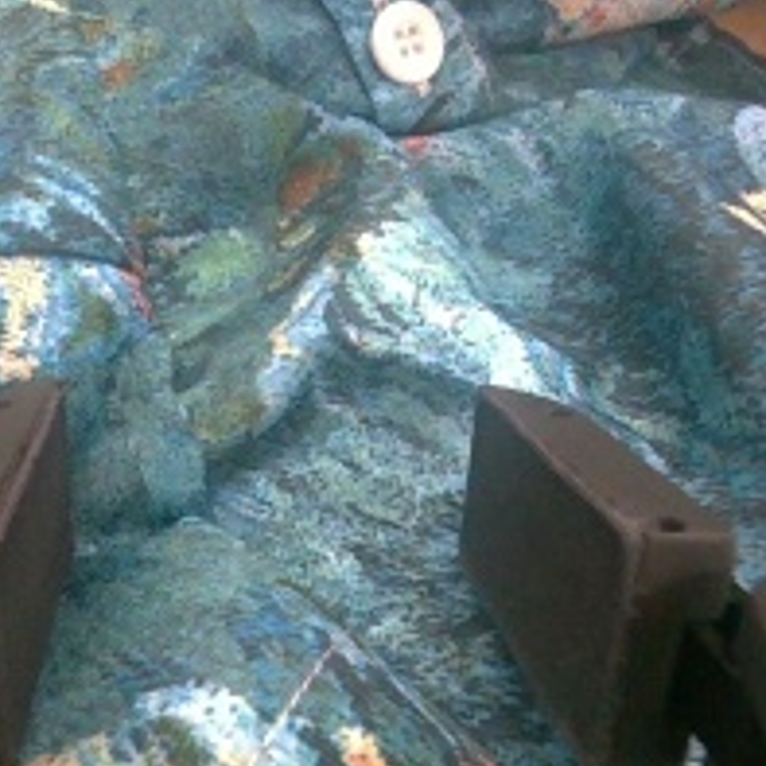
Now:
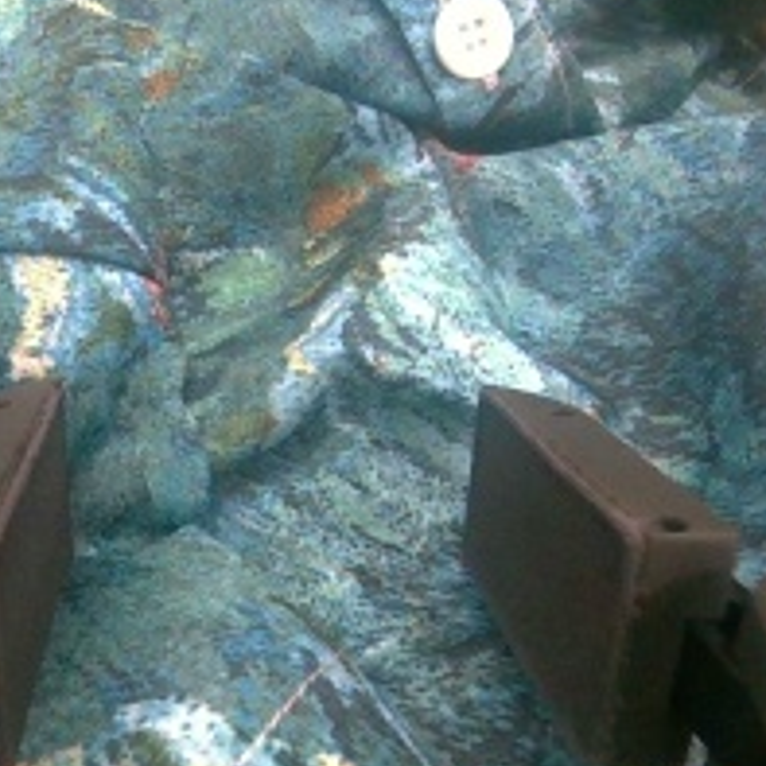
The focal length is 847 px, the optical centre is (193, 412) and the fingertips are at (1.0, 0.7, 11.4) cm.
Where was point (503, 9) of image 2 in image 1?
[434, 20]
